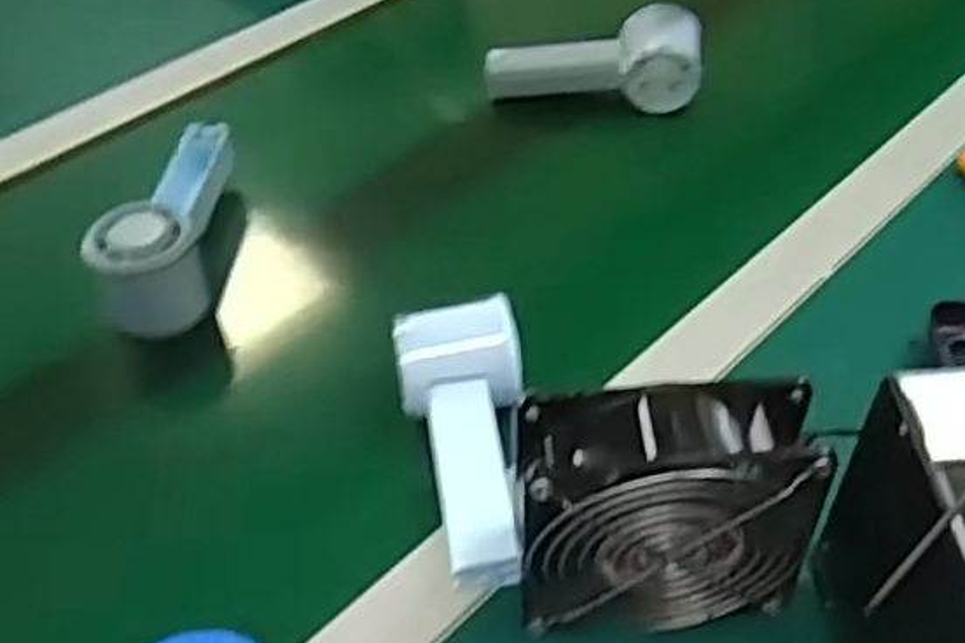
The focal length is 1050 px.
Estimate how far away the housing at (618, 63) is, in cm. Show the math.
Opposite edges: (483, 60), (702, 60)
Physical span ≈ 15.8 cm
Span in pixels = 702 - 483 = 219 px
Distance from the camera = focal length · physical span / span in pixels = 1050 · 15.8 / 219 = 75.8 cm
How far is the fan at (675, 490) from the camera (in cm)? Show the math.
Opposite edges: (517, 474), (834, 474)
Physical span ≈ 12.9 cm
Span in pixels = 834 - 517 = 317 px
Distance from the camera = focal length · physical span / span in pixels = 1050 · 12.9 / 317 = 42.7 cm
